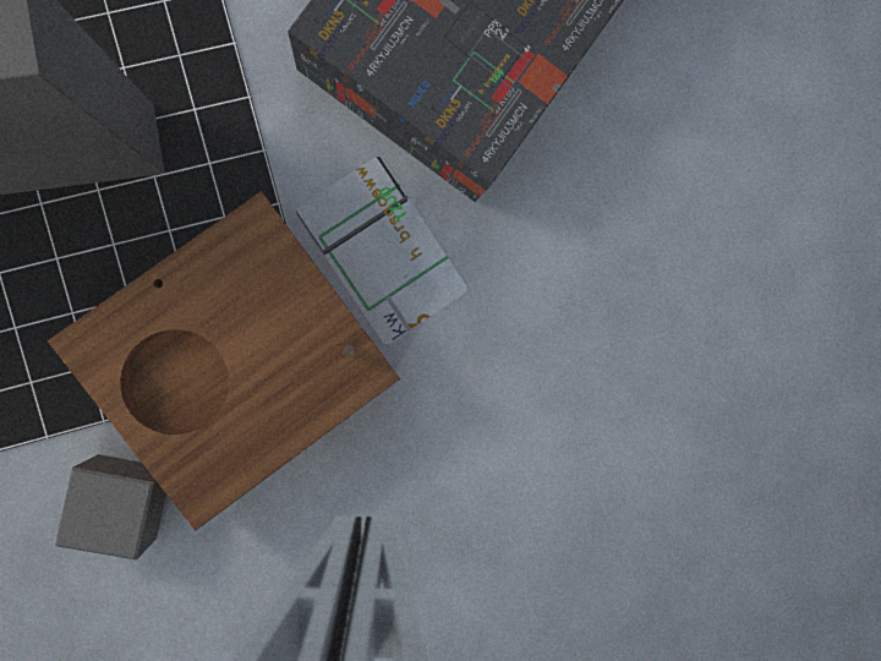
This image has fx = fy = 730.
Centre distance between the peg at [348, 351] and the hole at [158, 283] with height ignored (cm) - 9.1 centimetres
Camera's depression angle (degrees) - 83 degrees
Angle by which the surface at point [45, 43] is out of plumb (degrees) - 0 degrees
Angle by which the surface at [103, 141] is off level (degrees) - 90 degrees
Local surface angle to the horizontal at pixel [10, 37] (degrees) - 0 degrees
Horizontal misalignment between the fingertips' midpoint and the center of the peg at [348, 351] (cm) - 2.6 centimetres
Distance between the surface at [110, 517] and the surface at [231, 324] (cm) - 10.5 centimetres
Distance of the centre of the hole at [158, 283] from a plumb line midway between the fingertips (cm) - 10.6 centimetres
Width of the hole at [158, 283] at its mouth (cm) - 0.4 centimetres
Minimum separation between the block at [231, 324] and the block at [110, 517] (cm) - 0.4 centimetres
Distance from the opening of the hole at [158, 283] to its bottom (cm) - 0.8 centimetres
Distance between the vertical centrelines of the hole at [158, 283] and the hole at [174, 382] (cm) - 4.5 centimetres
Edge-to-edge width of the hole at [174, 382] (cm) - 4.8 centimetres
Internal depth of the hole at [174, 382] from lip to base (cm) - 1.6 centimetres
